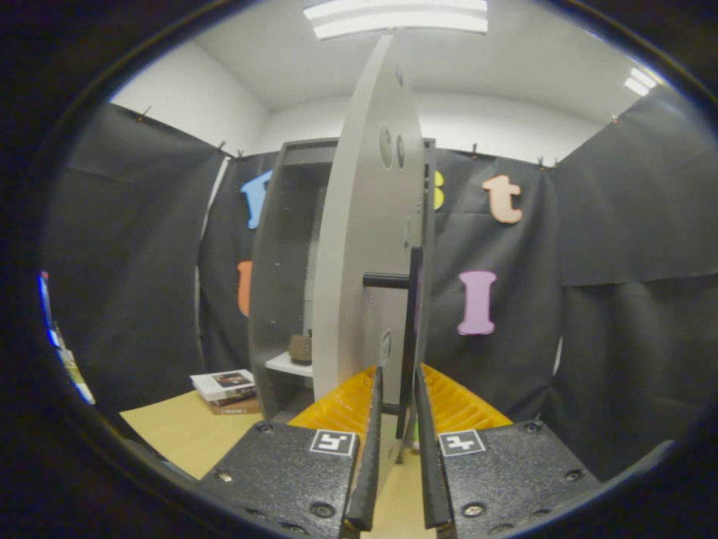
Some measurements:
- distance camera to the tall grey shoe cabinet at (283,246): 633 millimetres
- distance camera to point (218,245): 1172 millimetres
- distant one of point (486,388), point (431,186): Point (486,388)
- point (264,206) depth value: 541 millimetres
